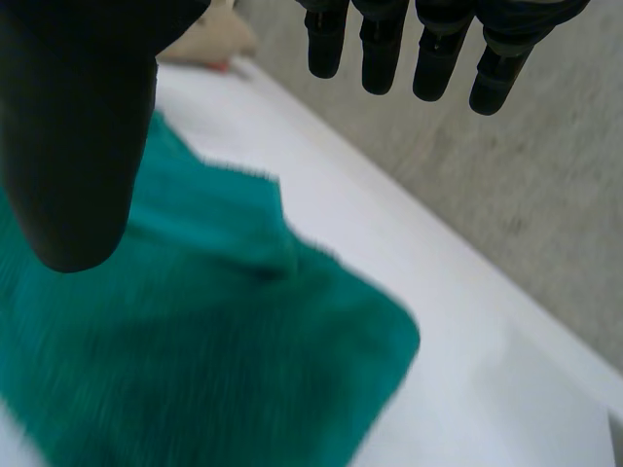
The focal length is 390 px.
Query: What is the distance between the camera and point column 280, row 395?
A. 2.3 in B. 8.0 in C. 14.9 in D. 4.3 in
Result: B
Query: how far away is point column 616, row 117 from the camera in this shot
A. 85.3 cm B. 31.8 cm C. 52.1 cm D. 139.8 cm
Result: C
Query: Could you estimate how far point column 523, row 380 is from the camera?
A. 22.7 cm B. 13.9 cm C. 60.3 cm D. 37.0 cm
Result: D
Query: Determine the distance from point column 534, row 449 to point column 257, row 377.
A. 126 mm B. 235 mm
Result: B
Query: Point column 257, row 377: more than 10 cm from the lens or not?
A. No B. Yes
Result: B
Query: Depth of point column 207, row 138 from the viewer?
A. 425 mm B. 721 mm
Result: A
